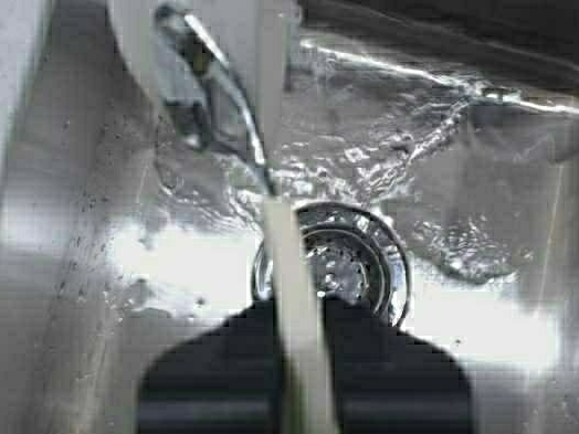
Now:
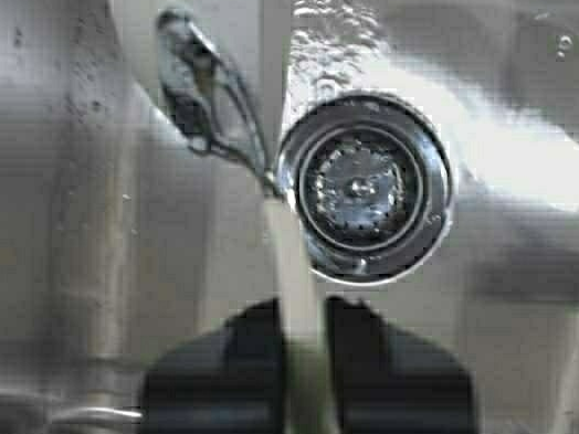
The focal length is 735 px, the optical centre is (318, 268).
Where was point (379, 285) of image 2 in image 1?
hidden
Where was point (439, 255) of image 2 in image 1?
hidden
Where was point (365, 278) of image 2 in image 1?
hidden
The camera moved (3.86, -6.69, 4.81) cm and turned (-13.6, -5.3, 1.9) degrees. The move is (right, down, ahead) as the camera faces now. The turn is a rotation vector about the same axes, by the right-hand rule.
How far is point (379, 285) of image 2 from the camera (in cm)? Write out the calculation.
In image 1: hidden, so can't triangulate
Depth ≈ 43.0 cm
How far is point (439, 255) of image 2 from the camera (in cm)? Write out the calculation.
In image 1: hidden, so can't triangulate
Depth ≈ 43.8 cm
